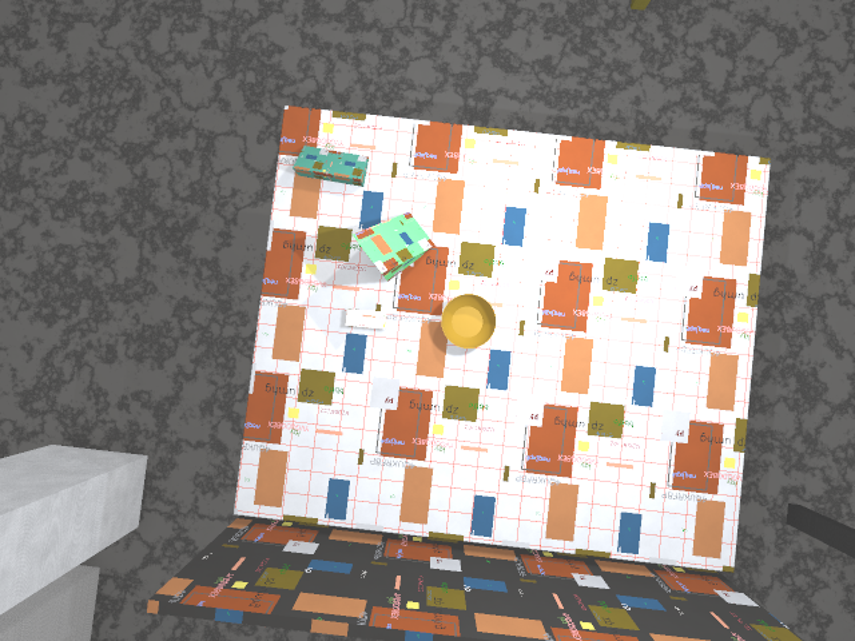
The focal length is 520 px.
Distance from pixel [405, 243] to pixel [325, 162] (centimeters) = 26.0
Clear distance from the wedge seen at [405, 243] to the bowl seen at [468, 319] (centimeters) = 12.0
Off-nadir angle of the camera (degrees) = 2
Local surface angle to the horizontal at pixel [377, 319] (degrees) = 1
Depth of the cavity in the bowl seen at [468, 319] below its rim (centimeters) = 4.4
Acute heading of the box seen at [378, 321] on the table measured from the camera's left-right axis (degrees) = 5
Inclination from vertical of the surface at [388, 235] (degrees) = 43
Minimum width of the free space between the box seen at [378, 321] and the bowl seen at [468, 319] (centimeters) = 12.5
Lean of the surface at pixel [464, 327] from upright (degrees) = 89
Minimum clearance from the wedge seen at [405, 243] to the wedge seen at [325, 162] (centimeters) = 10.7
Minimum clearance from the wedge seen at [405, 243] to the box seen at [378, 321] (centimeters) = 6.8
